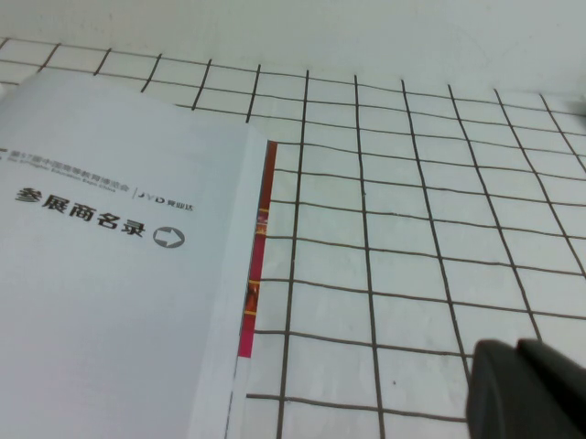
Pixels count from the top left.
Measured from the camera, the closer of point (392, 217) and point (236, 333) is point (236, 333).
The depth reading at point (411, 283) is 34.8 centimeters.
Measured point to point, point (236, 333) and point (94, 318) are 7.2 centimeters apart.
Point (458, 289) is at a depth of 35.0 centimeters.
